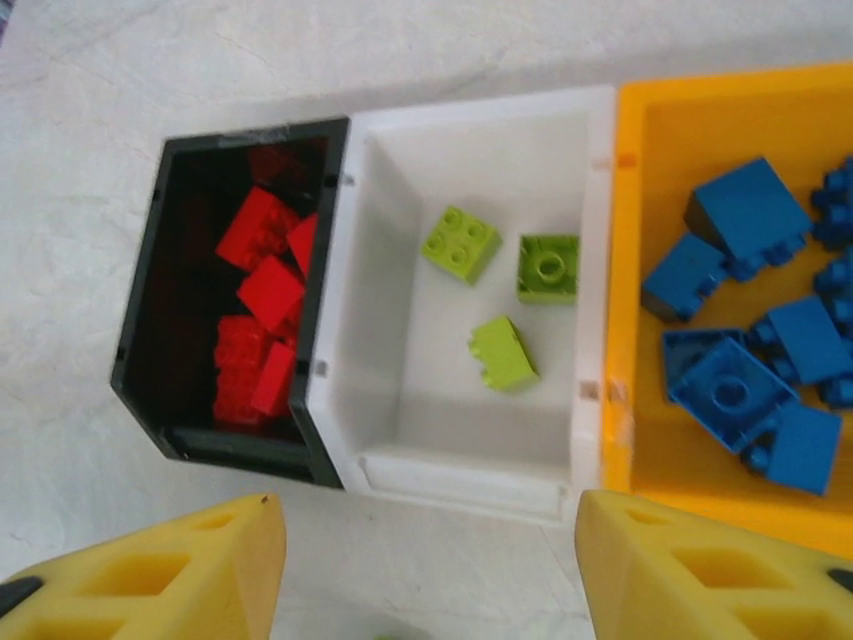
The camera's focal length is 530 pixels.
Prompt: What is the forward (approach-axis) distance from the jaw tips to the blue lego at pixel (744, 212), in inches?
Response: It's 6.0 in.

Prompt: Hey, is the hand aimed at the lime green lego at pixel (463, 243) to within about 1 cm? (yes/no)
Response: No.

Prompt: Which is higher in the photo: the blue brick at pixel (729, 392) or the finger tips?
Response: In the photo, the blue brick at pixel (729, 392) appears higher than the finger tips.

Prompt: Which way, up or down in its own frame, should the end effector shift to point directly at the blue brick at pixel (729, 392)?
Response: Go down.

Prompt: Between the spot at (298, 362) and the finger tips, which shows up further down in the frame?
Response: In the frame, the finger tips appear further down.

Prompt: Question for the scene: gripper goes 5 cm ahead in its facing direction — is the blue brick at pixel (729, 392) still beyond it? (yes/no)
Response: Yes.

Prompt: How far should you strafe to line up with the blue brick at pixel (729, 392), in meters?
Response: 0.118 m to the right.

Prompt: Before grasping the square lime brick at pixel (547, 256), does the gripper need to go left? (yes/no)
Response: No.

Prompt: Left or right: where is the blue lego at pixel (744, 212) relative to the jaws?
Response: For the blue lego at pixel (744, 212), it's right.

